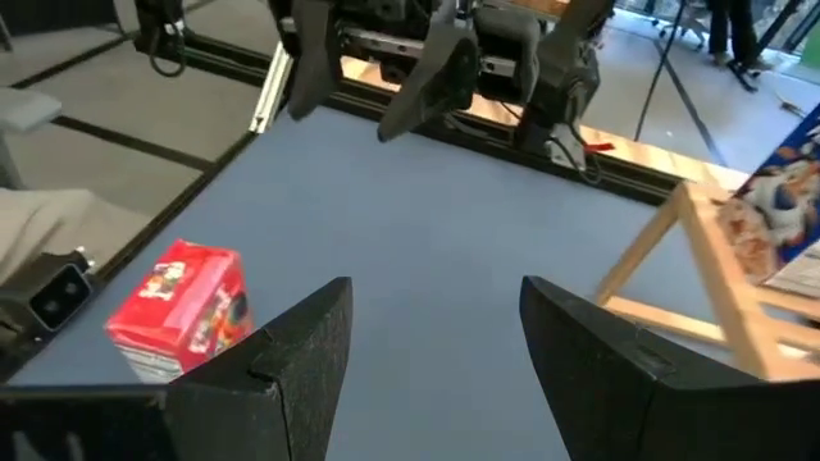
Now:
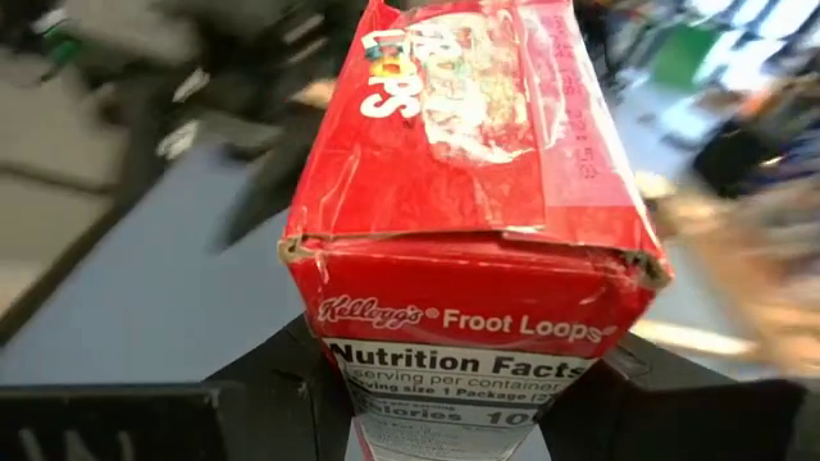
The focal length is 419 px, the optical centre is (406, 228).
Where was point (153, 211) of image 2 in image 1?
[230, 185]
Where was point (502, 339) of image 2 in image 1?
moved
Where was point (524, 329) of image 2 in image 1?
moved
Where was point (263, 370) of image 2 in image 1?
on the gripper
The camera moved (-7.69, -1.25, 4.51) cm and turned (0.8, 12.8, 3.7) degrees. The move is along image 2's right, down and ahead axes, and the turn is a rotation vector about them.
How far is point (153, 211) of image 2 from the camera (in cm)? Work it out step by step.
In image 1: (230, 185)
Lens distortion: small
Without the rotation = (230, 185) rotated by (-0.8, -12.8, -3.7) degrees = (104, 202)
Shift in x = 104 - 153 = -49 px
Pixels from centre = 104 - 406 = -302 px
Depth = (focal length × move right - pixels from centre × move ahead) / shift = (419 × (-7.69) - (-302) × 4.51) / (-49) = (-3222.11 - (-1362.02)) / (-49) = -1860.09 / (-49) = 38.0 cm
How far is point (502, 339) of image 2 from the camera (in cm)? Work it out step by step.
In image 1: it moved, so can't triangulate
Estimated depth ≈ 6.1 cm
